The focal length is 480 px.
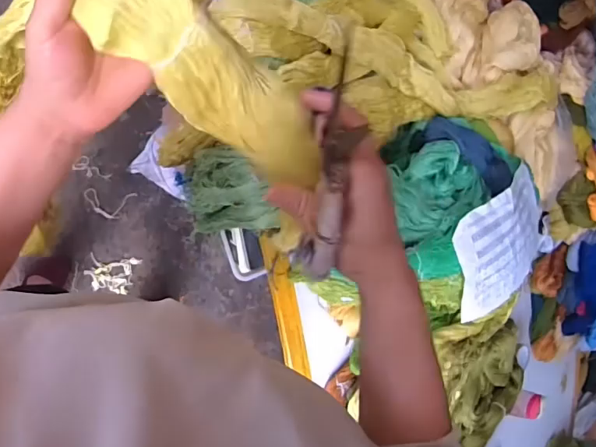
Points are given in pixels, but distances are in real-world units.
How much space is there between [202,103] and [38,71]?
10.9 centimetres

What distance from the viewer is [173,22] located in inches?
10.32

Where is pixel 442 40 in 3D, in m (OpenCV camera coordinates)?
(0.334, -0.366, 0.950)

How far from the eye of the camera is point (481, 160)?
2.898 ft

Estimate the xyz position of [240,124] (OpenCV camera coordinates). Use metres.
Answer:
(-0.039, -0.068, 0.325)

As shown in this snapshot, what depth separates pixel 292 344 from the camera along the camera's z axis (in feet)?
2.848

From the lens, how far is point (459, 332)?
2.812ft

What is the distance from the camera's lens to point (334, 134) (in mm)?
313

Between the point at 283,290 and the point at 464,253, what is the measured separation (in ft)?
1.055

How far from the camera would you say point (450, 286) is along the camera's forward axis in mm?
825

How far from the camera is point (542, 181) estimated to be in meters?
1.053

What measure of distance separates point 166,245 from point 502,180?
3.248 feet

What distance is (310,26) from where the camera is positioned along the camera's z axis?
77.7cm

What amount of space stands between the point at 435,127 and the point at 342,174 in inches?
24.89

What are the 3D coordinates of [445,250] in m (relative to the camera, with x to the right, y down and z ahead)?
(0.252, 0.049, 0.785)

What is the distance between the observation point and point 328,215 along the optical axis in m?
0.321
